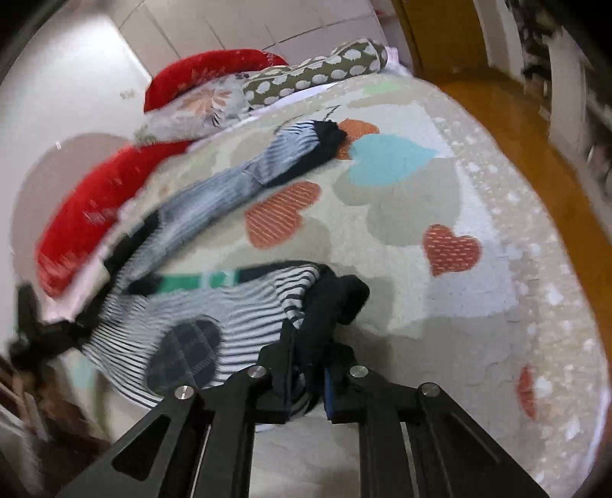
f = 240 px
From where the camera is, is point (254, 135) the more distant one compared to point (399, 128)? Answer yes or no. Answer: Yes
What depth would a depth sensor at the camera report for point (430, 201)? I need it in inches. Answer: ~6.6 inches
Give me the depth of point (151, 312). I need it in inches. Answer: ~9.1 inches
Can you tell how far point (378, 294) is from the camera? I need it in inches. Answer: ~5.8 inches
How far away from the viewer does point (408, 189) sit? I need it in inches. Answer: ~7.2 inches
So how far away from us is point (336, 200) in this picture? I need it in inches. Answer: ~8.3 inches
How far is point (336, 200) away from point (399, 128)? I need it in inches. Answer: ~5.2 inches
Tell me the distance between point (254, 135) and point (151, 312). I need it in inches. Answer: ~14.6 inches
